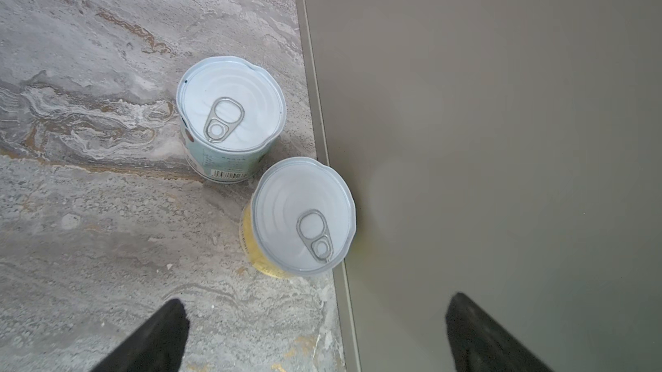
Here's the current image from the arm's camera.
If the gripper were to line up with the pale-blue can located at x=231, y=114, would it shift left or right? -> left
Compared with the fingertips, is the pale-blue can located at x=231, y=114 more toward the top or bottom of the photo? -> top
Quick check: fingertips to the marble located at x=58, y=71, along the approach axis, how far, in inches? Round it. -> approximately 6 inches
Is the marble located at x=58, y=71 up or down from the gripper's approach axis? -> up
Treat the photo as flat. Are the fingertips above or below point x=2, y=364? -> above
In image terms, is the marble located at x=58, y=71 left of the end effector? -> yes
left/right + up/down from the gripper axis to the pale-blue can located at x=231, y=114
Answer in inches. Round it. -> 2 inches left, then 1 inch up
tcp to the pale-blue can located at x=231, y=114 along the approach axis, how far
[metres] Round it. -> approximately 0.12 metres
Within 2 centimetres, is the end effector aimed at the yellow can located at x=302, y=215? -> no
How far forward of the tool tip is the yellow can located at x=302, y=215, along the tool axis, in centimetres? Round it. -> approximately 9 centimetres
